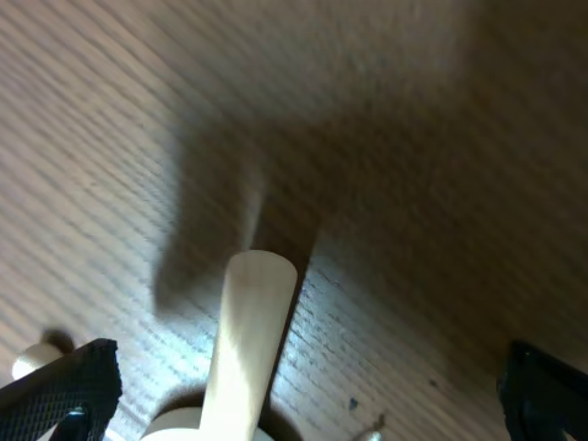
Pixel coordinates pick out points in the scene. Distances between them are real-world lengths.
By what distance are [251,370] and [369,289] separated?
3.4 cm

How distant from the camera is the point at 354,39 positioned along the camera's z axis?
8.3cm

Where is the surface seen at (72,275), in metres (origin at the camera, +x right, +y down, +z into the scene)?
(-0.062, 0.015, 0.112)

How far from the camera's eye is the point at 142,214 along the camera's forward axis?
10.3 centimetres

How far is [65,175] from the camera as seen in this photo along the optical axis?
10.3 cm

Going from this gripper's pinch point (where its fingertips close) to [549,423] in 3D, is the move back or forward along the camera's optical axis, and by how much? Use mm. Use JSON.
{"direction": "back", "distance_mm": 17}

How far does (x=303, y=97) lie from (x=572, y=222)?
2.59 inches

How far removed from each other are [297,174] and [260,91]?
2.0cm

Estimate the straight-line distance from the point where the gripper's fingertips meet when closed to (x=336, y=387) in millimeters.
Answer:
21

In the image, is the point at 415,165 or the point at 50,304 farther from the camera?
the point at 50,304

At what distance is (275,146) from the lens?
0.09 m

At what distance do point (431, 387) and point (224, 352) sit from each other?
0.06m

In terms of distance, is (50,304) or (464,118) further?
(50,304)

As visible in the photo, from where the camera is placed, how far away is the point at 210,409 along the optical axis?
0.10 metres

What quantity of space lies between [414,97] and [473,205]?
0.03 metres

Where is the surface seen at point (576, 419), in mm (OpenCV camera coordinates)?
(50, 35, 68)

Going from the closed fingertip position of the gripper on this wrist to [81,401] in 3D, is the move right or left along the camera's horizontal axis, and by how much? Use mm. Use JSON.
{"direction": "left", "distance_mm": 45}

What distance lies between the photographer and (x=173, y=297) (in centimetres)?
10.8

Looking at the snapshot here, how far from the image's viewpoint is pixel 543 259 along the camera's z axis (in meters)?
0.09

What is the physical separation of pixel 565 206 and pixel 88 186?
11.4 cm

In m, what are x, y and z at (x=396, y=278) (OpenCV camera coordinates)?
(0.025, 0.014, 0.097)

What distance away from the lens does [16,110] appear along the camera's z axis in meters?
0.10

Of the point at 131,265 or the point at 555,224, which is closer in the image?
the point at 555,224

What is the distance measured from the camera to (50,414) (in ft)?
0.24

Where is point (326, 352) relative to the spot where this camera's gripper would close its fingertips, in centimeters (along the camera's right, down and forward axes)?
(0.7, 0.1, 1.1)
